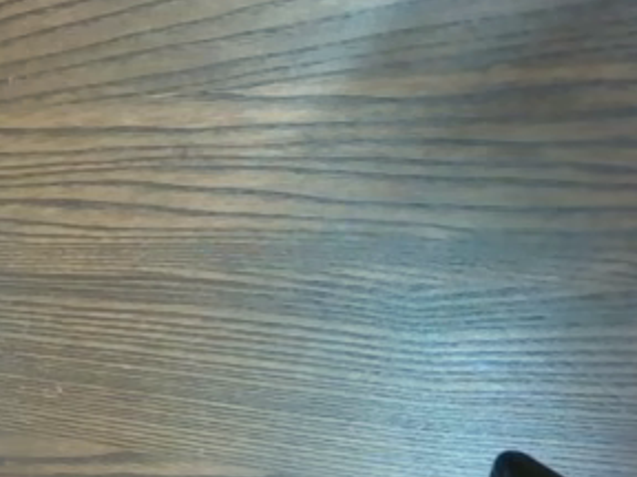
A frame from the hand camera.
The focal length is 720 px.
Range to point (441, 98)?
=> Roughly 23.5 cm
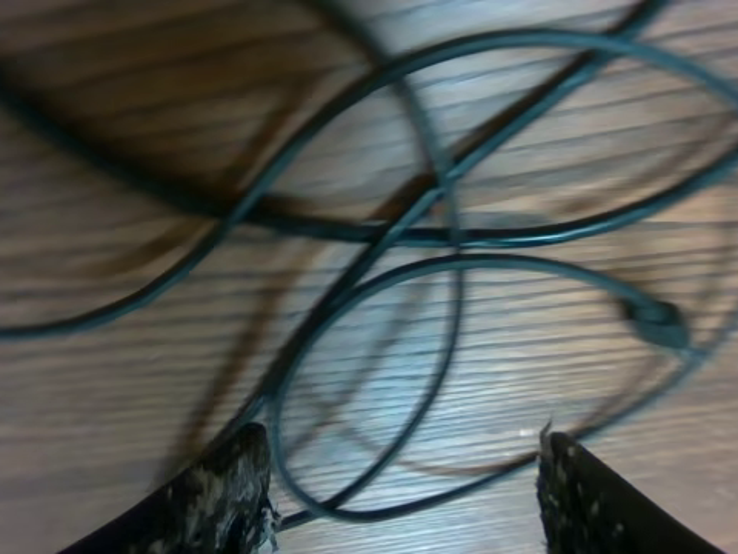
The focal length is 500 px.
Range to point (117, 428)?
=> Roughly 14.8 cm
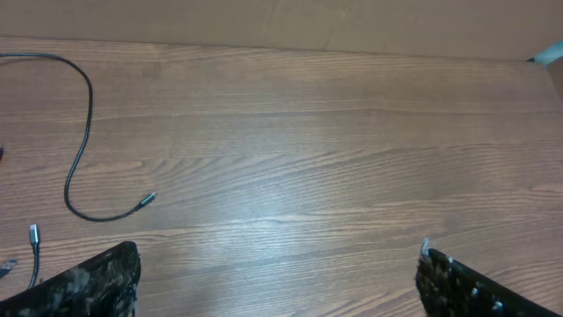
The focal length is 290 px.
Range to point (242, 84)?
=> Roughly 60.1 cm
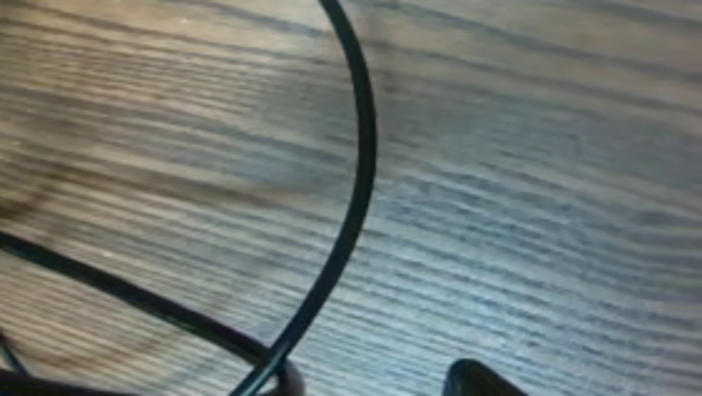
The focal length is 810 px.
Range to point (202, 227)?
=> Roughly 20.9 cm
